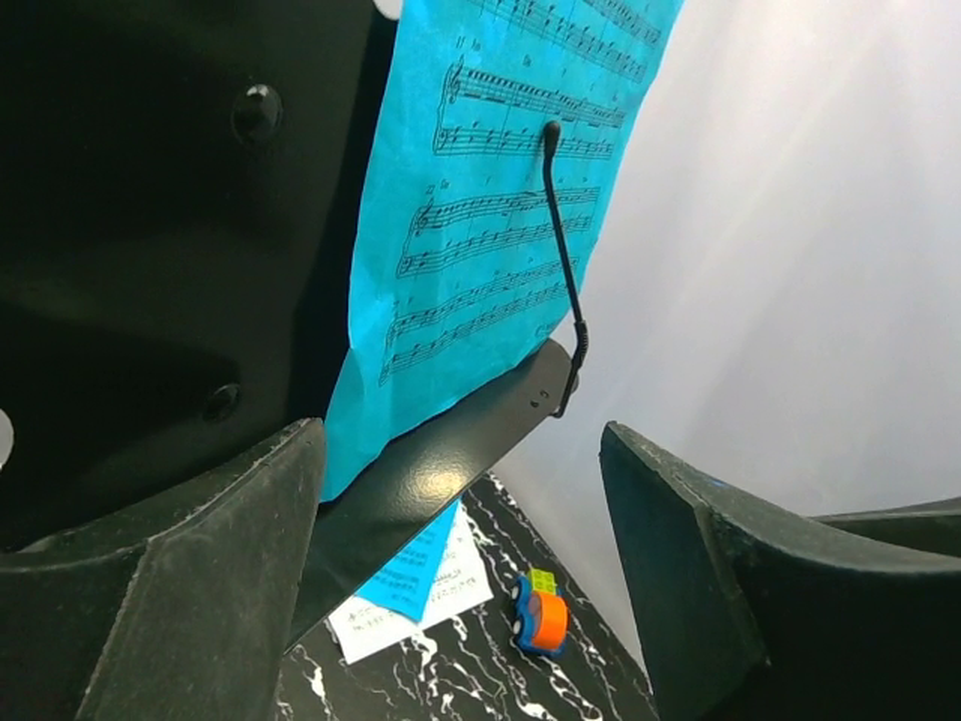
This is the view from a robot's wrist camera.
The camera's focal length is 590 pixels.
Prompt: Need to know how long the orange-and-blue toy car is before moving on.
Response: 0.102 meters

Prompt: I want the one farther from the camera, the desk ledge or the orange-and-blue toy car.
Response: The orange-and-blue toy car

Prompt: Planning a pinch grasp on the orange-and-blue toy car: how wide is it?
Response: 0.065 meters

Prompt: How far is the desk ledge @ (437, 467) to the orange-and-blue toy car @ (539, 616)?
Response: 0.544 meters

